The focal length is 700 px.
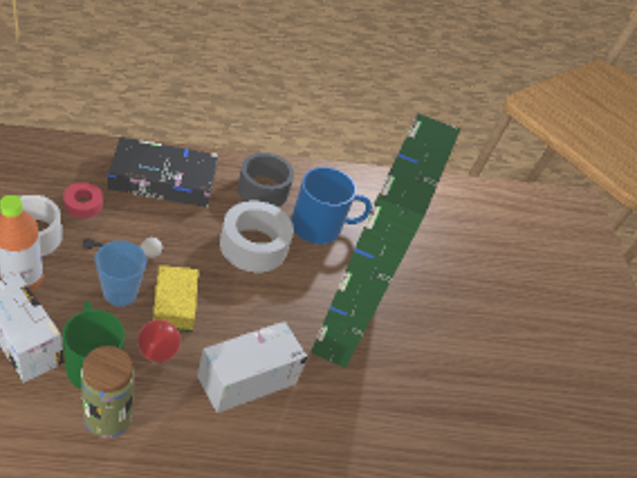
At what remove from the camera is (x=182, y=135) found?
7.653 feet

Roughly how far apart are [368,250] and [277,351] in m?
0.19

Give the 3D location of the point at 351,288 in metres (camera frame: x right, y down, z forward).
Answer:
(0.043, 0.066, 0.960)

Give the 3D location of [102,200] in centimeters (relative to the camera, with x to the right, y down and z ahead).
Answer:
(-36.2, -6.9, 117.1)

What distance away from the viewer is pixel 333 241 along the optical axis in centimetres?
125.1

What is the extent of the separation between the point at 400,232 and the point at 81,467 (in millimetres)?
501

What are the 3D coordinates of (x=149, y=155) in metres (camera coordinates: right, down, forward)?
(-0.294, -0.147, 1.237)

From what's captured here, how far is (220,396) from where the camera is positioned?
36.74 inches

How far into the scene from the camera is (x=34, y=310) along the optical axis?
3.020ft

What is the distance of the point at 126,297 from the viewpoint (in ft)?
3.40

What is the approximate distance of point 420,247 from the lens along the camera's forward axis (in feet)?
4.22

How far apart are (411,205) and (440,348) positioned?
1.197ft

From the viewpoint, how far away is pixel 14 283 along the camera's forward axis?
94.3 centimetres

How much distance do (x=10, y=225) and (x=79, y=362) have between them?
221mm

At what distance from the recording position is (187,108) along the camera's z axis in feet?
7.97

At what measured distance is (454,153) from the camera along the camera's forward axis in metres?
2.57
